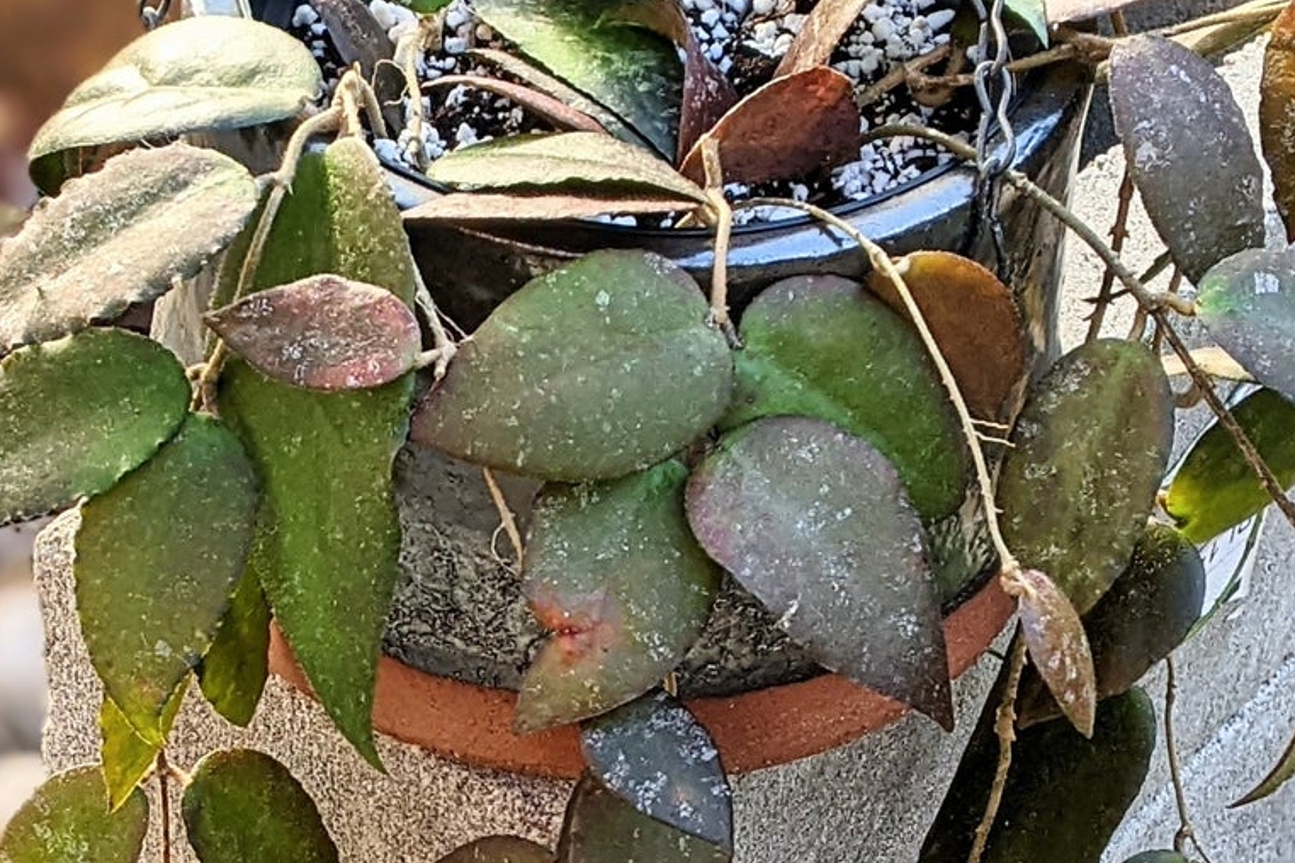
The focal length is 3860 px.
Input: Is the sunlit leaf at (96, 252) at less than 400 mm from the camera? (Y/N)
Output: N.
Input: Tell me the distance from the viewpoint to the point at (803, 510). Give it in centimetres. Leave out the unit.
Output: 61.2
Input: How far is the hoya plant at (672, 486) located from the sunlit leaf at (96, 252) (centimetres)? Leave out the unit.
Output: 9.9
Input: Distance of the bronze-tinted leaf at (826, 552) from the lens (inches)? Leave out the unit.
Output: 24.0
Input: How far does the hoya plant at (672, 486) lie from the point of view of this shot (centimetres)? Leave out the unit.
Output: 62.0
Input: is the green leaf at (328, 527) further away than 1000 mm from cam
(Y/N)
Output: N.
